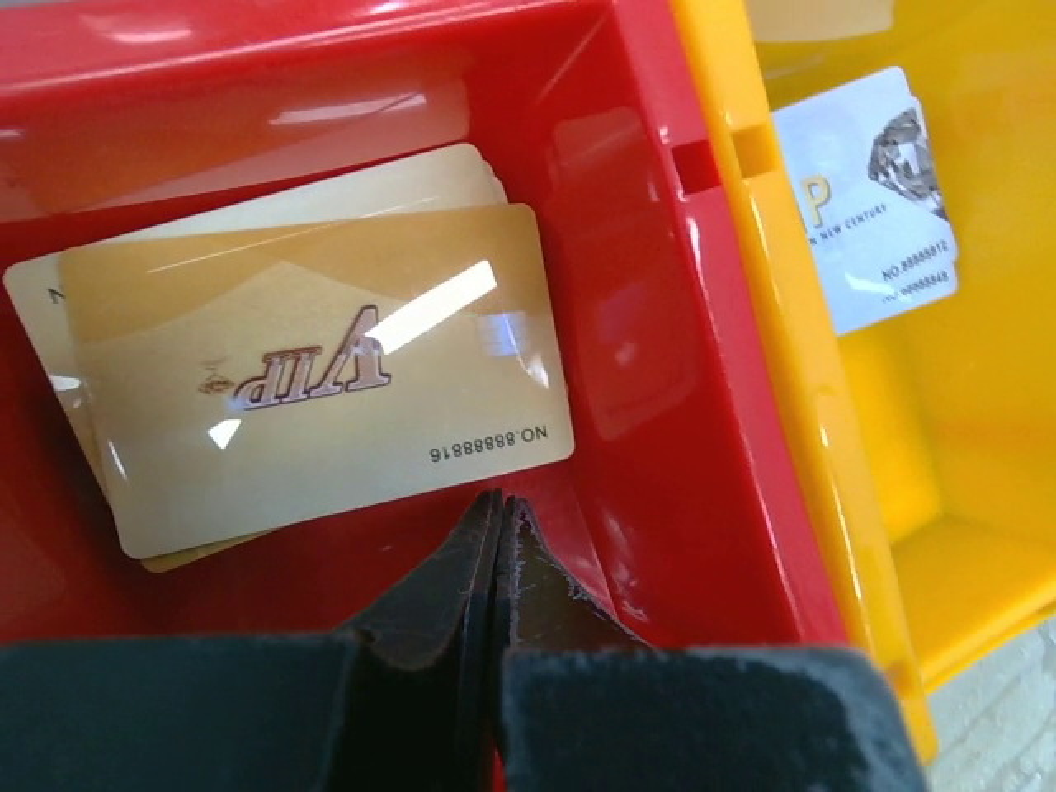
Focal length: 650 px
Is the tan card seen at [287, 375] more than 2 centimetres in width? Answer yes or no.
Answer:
Yes
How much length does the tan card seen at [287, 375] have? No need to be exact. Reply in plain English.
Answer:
At full length, the tan card seen at [287, 375] measures close to 8 centimetres.
